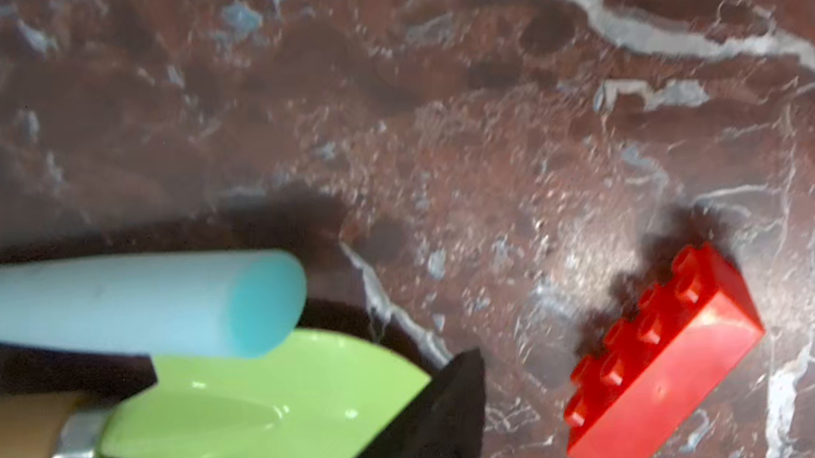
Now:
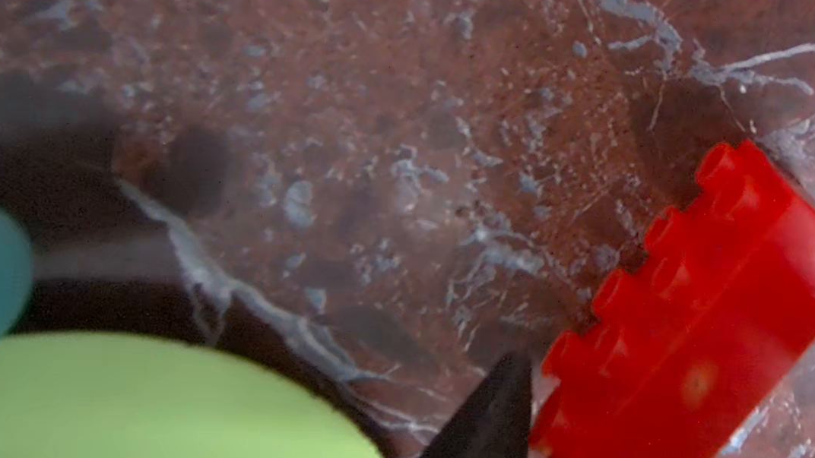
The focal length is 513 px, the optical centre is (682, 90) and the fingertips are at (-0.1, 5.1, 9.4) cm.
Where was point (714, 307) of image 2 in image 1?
[670, 351]
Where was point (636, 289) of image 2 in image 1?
[630, 332]
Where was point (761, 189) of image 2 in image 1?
[703, 280]
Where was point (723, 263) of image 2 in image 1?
[678, 325]
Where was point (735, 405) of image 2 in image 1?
[680, 411]
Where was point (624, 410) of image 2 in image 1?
[616, 407]
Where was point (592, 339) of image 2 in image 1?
[601, 362]
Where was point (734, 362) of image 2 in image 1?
[680, 385]
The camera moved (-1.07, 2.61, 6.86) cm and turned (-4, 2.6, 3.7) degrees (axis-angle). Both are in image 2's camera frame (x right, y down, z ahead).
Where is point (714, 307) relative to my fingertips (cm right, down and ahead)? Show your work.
Match in image 1: (670, 351)
Lens distortion: small
Corrected for the turn = (670, 351) rotated by (4, -2.6, -3.7) degrees = (663, 309)
Disparity in x = 663 − 714 = -51 px
Pixels from centre = 663 − 682 = -19 px
Depth = (focal length × move right − pixels from centre × move ahead) / disparity = (513 × (-1.07) − (-19) × 6.86) / (-51) = (-548.91 − (-130.34)) / (-51) = -418.57 / (-51) = 8.2 cm
Right of the camera ≈ 0.5 cm
Down from the camera ≈ 3.3 cm
From the fingertips = (right, down, depth) − fingertips = (0.5, 3.3, 8.2) − (-0.1, 5.1, 9.4) = (0.6, -1.8, -1.2) cm
If I closed now, would that point be between the fingertips? no
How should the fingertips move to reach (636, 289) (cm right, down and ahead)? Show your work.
Match in image 1: (630, 332)
Lens distortion: small, but non-square pixels can throw off triangulation
Depth by eye ≈ 9.5 cm
Right of the camera ≈ -0.8 cm
Down from the camera ≈ 3.4 cm
From the fingertips = (right, down, depth) − fingertips = (-0.8, 3.4, 9.5) − (-0.1, 5.1, 9.4) = (-0.7, -1.7, 0.1) cm
If I closed now, would that point be between the fingertips? maybe
